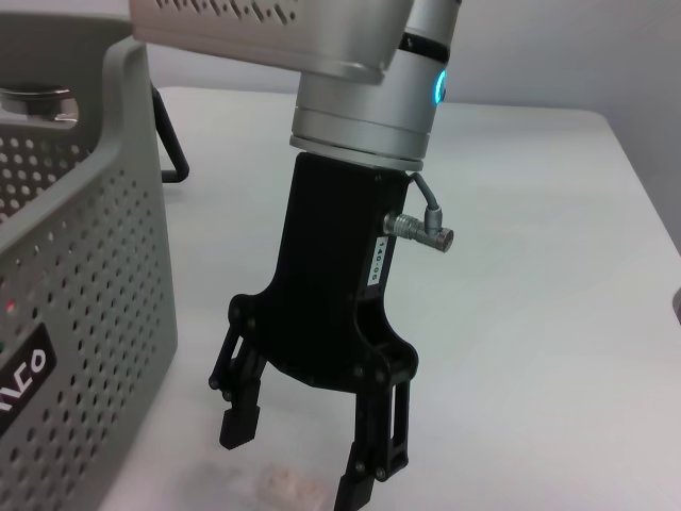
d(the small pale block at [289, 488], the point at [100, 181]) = 16.2 cm
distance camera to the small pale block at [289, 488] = 30.3 cm
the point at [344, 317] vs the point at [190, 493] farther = the point at [190, 493]
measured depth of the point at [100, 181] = 27.1 cm
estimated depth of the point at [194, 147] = 68.7 cm
